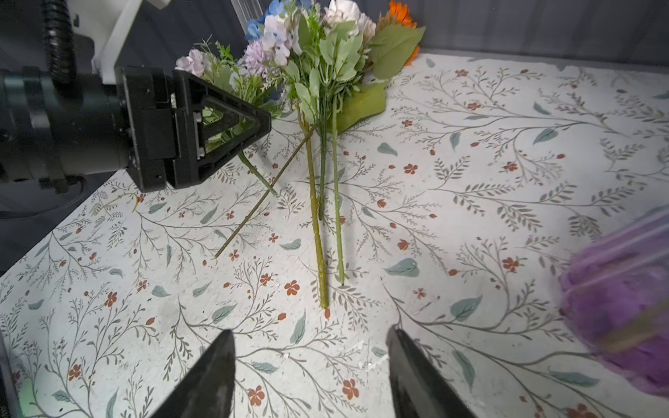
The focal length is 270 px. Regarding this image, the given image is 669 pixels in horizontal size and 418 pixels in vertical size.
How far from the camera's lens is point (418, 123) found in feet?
1.272

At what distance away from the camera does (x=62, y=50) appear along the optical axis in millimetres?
122

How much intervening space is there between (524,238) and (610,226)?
0.071 m

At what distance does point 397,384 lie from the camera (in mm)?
93

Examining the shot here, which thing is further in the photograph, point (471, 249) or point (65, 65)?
point (471, 249)

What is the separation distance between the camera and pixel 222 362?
7.7cm

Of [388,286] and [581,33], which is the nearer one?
[388,286]

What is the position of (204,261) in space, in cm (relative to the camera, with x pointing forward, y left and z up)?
(34.3, 17.1, -6.4)

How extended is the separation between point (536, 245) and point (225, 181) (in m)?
0.398

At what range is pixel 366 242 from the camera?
31.0 centimetres

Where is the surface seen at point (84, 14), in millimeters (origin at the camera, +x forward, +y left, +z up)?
(137, 144, 105)

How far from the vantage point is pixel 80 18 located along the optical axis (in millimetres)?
137

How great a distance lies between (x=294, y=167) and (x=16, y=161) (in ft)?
0.967

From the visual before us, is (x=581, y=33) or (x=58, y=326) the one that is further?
(x=581, y=33)

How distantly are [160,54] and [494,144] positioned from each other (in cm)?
64.8

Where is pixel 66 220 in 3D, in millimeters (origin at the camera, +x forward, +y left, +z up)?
(447, 484, -20)

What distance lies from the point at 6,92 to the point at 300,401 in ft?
0.922

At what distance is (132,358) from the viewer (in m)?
0.295

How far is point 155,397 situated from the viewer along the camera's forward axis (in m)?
0.269

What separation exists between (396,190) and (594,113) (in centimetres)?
24.4

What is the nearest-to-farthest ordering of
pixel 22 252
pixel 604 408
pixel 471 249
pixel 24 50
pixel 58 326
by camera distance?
pixel 604 408, pixel 471 249, pixel 58 326, pixel 24 50, pixel 22 252

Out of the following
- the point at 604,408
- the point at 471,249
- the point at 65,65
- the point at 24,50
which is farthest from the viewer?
the point at 24,50

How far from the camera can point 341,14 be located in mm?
334
